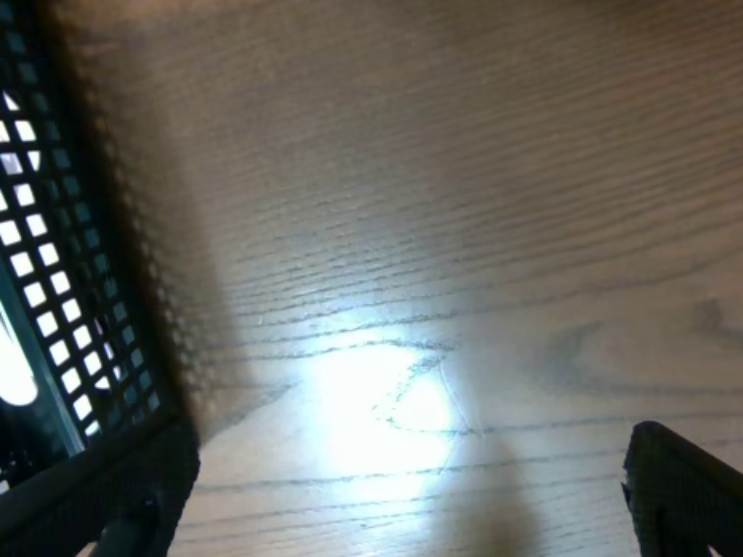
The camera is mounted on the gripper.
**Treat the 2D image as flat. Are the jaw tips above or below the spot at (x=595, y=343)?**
below

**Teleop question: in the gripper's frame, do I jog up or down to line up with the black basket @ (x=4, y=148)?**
up

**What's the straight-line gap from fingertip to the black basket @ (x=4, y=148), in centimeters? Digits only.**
19.7

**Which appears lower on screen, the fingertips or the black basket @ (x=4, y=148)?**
the fingertips

